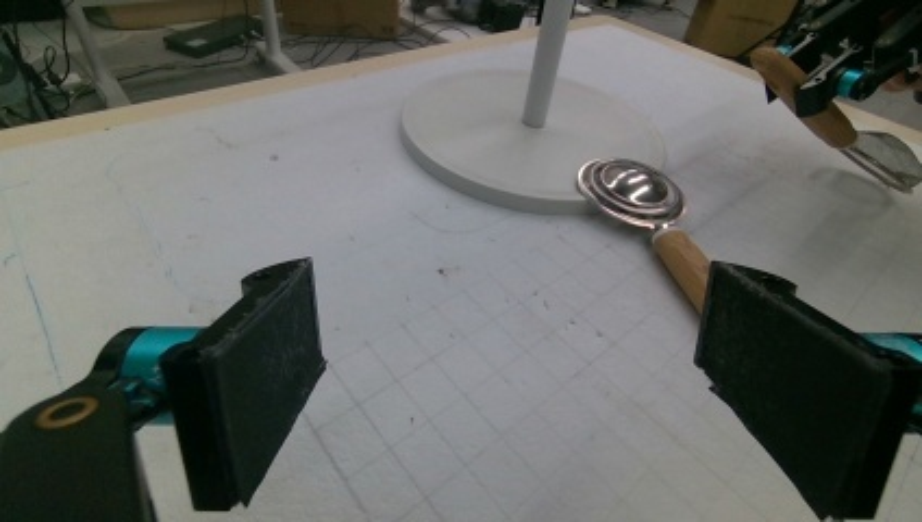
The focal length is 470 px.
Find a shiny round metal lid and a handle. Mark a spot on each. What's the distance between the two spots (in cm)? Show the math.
Shiny round metal lid: pixel (629, 190), depth ≈ 30.8 cm
Handle: pixel (683, 257), depth ≈ 26.4 cm
Gap across the image ≈ 4.7 cm
Depth gap = 30.8 - 26.4 = 4.4 cm
Distance = √(gap across the image² + depth gap²) = √(4.7² + 4.4²) = 6.4 cm
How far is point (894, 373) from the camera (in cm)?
5.6
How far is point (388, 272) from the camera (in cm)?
25.5
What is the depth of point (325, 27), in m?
2.137
